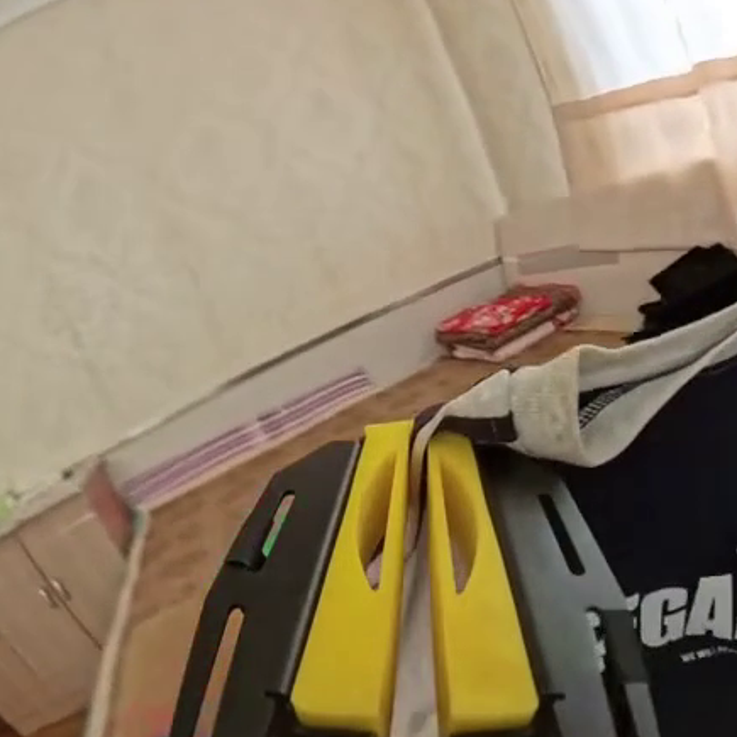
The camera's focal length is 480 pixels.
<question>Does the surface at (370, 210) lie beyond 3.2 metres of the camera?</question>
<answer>No</answer>
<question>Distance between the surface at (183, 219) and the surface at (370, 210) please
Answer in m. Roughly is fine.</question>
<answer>About 0.9 metres</answer>
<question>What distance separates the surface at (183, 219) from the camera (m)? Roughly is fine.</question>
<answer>About 2.0 metres</answer>
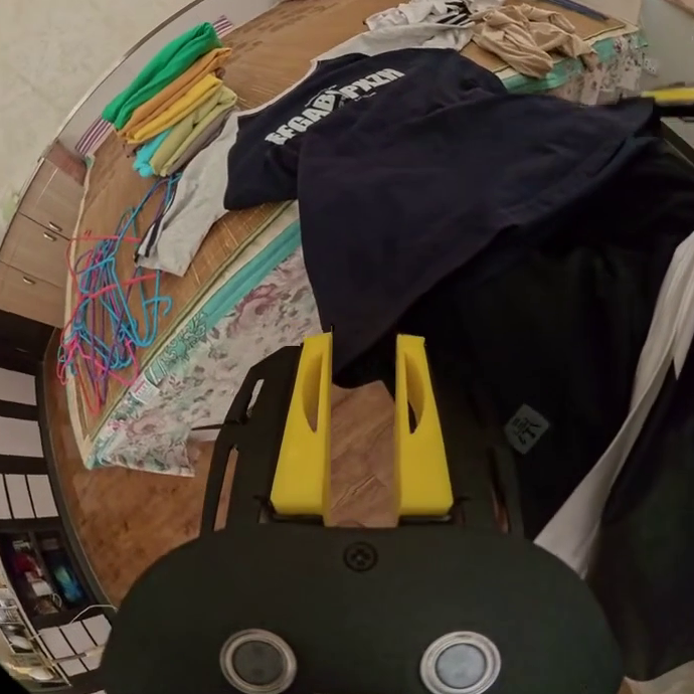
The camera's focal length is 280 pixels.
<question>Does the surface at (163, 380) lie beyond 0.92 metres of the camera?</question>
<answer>No</answer>
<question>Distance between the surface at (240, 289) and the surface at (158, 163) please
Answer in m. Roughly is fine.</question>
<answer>About 0.4 metres</answer>
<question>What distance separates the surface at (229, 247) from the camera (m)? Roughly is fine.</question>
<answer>About 0.4 metres</answer>
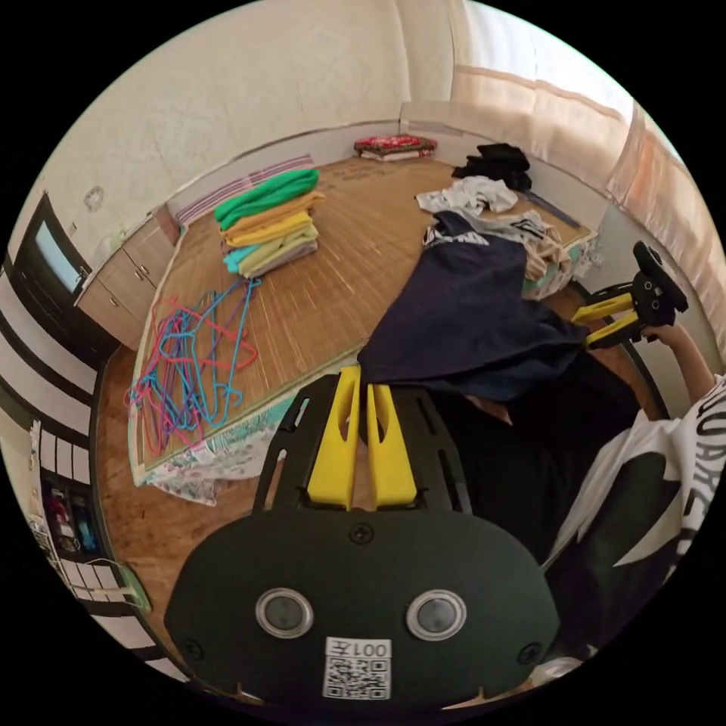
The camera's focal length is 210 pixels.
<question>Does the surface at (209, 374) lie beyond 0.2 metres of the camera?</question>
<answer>Yes</answer>
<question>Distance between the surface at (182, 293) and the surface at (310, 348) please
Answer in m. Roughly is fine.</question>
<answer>About 0.7 metres</answer>
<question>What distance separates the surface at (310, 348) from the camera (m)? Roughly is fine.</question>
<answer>About 0.4 metres</answer>
